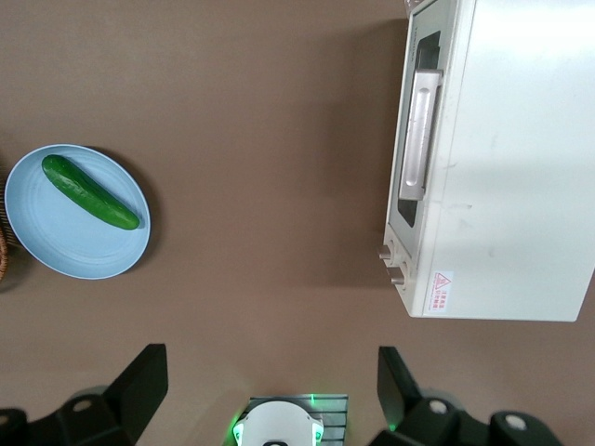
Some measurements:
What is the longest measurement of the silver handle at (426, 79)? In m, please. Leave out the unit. 0.133
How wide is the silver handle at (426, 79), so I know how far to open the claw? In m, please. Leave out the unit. 0.024
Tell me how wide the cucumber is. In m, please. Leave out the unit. 0.042
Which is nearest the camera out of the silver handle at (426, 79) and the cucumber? silver handle
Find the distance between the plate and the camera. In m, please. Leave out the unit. 0.605
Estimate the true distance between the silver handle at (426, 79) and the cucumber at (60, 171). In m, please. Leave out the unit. 0.519
